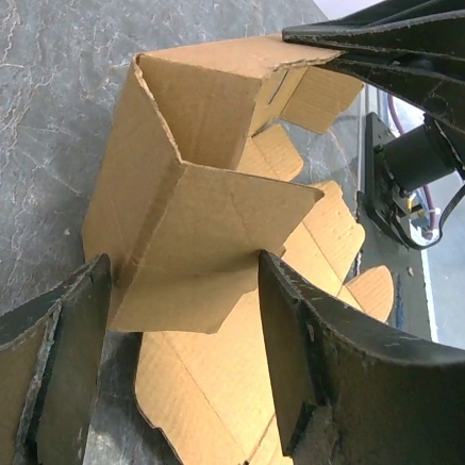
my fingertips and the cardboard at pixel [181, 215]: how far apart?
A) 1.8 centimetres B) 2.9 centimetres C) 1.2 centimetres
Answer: B) 2.9 centimetres
